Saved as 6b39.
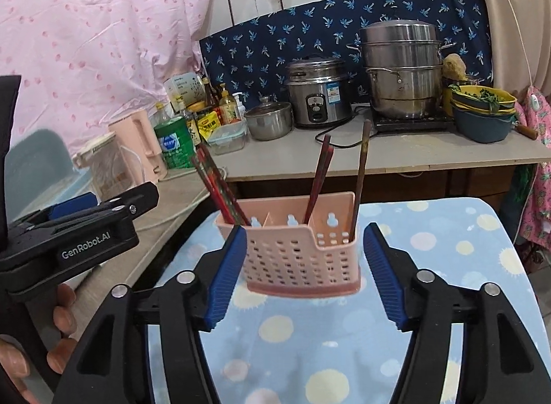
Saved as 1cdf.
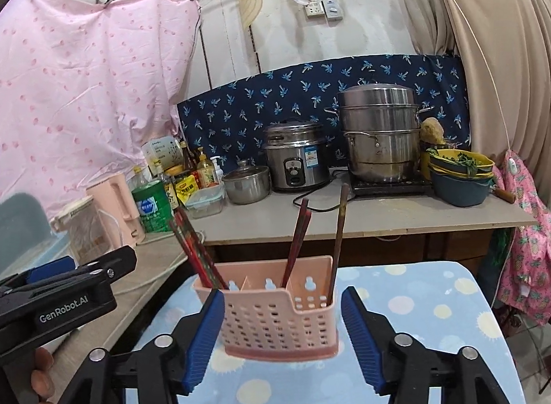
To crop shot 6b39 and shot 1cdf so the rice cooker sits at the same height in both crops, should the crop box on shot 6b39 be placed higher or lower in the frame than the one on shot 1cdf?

Higher.

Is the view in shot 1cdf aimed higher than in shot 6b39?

Yes.

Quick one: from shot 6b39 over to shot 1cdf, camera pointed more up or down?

Up.

